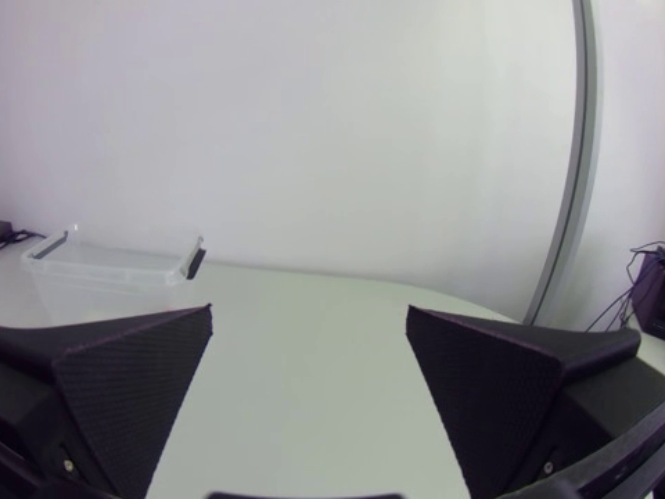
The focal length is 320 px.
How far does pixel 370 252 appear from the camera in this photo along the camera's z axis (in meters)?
0.808

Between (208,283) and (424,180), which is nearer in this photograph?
(208,283)

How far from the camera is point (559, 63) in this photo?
24.26 inches

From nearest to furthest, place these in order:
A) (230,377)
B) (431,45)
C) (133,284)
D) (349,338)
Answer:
(133,284) < (230,377) < (349,338) < (431,45)

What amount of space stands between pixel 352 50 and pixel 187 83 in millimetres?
405

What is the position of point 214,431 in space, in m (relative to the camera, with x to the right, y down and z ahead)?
(-0.144, 0.232, 0.329)

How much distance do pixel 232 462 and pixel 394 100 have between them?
0.752 m

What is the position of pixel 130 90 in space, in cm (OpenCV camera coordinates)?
(-52.2, -41.1, 62.2)

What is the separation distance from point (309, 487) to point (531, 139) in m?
0.907

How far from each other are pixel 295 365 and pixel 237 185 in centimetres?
46.0

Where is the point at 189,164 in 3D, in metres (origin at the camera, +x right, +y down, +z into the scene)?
(-0.355, -0.210, 0.706)

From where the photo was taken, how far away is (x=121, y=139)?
26.29 inches

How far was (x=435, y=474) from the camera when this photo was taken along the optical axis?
0.979ft

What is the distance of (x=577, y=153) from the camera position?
49.5cm

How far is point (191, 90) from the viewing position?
639mm

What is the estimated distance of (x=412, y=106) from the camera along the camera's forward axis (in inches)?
26.60

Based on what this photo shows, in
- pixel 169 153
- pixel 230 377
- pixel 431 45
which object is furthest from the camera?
pixel 169 153

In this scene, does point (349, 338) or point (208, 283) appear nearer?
point (349, 338)

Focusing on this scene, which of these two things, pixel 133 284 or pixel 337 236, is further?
pixel 337 236

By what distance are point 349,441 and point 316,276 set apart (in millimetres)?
476

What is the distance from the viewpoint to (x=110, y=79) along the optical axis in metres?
0.602

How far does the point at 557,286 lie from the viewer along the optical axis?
577 mm

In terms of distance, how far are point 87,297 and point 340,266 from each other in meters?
0.599
